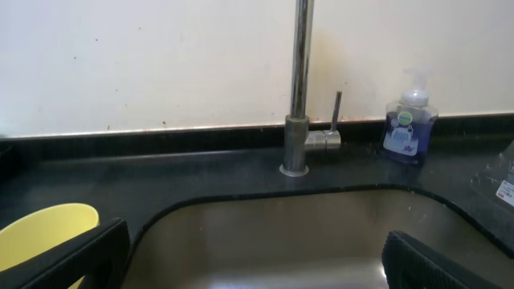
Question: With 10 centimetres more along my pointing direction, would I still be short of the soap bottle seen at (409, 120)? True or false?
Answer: True.

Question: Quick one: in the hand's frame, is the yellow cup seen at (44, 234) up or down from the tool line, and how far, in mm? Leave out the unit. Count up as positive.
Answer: -103

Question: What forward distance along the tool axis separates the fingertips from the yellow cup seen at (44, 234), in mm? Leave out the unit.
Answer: 96

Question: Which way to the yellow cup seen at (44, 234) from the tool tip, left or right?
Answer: left

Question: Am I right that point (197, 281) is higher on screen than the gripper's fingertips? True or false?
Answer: False.

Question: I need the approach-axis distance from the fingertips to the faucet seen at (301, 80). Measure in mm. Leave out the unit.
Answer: 288

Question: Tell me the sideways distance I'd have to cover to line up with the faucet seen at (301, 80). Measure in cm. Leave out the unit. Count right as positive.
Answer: +5.6

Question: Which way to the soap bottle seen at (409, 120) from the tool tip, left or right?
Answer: right

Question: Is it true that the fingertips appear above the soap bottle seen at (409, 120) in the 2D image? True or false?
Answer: False.

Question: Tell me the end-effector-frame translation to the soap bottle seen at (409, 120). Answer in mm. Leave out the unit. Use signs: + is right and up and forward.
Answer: [+238, -83, +320]

